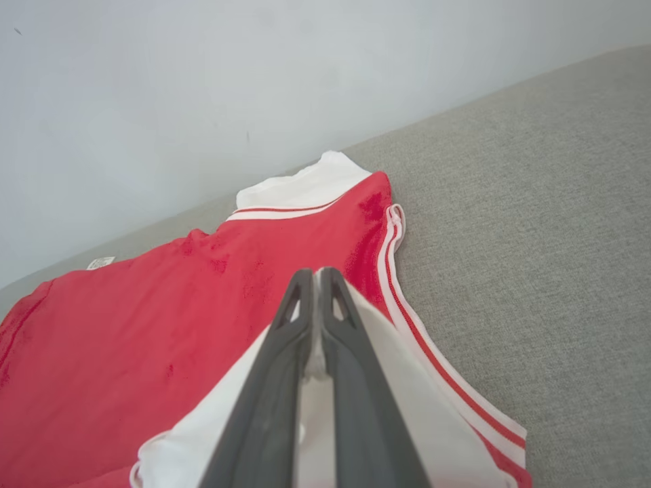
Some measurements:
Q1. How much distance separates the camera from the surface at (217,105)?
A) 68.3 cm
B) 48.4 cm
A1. B)

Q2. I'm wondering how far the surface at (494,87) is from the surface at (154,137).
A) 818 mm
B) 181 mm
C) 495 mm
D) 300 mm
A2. C)

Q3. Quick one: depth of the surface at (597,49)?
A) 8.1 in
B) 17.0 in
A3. B)

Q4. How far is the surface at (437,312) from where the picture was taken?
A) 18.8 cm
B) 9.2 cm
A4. A)

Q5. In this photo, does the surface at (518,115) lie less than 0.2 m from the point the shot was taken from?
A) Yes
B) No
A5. B)

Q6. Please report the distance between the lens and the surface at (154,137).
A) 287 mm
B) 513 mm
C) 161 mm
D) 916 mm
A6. B)

